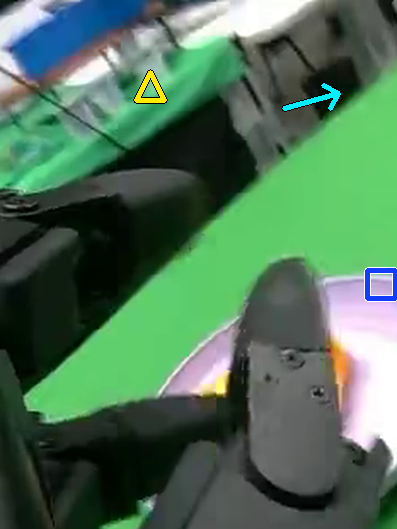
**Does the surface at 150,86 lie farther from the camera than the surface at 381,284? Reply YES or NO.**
YES

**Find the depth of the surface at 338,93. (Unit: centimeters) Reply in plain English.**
In camera coordinates, the surface at 338,93 has a depth of 222 cm.

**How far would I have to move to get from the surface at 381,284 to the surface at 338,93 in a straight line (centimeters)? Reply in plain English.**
The segment joining the surface at 381,284 and the surface at 338,93 has a length of 193 cm.

